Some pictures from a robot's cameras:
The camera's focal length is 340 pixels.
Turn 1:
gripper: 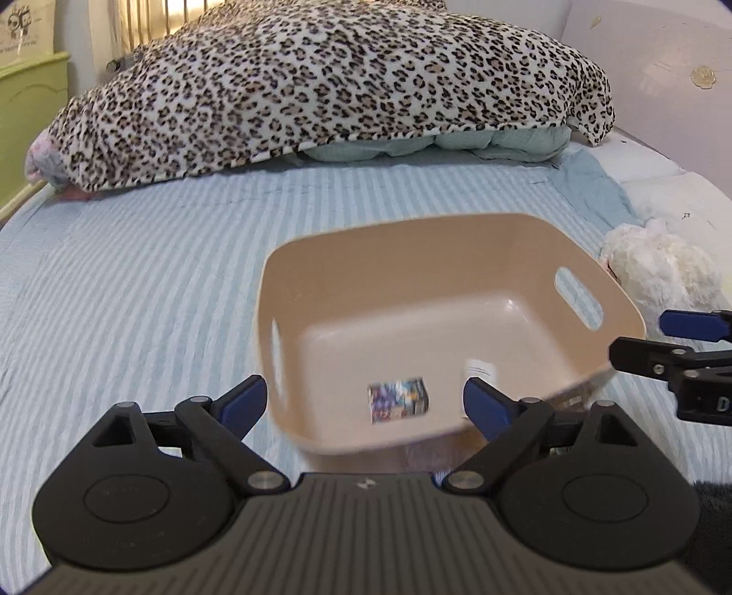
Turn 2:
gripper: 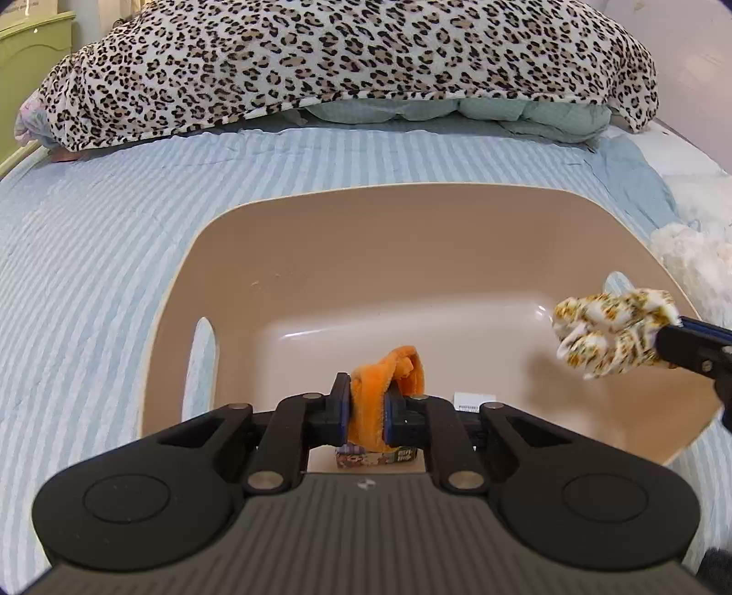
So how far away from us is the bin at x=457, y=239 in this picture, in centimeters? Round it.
24

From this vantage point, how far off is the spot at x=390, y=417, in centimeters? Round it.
10

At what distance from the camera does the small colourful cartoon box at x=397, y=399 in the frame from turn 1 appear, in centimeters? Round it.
30

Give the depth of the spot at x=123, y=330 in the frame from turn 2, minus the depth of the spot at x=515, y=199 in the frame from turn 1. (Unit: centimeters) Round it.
-34

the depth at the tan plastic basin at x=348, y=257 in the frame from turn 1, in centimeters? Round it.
32

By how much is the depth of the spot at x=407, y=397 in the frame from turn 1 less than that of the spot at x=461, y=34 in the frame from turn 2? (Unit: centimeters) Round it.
13

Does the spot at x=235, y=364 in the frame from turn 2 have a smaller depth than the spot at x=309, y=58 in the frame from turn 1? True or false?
true

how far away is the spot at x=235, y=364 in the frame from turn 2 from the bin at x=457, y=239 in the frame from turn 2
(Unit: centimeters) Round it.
18

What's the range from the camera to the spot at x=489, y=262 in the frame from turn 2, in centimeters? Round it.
26

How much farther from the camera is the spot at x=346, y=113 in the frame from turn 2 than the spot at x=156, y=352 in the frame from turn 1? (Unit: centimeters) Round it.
24

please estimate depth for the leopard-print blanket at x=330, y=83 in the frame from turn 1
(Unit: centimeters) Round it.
55

